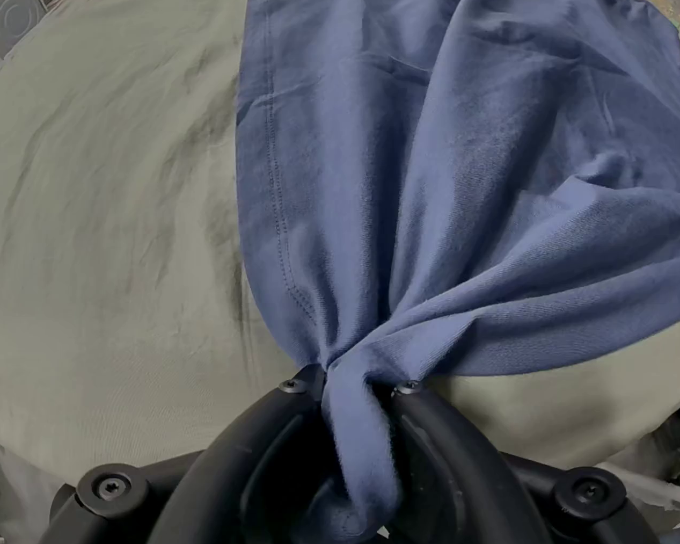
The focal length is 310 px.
Prompt: Find the distance between the surface at x=362, y=313 and the camera. (in centimetres)
Response: 10.5

Prompt: Estimate the camera's range to the surface at x=168, y=311. (in centimetres)
Response: 11.8

Prompt: In this picture, how far from the camera is the surface at x=81, y=268, in centimetres?
Response: 11.9

Prompt: depth from camera for the surface at x=269, y=313
(in centimetres)
Response: 11.1

Prompt: Estimate the distance between the camera and the surface at x=384, y=203. (in centimetres)
Response: 11.4

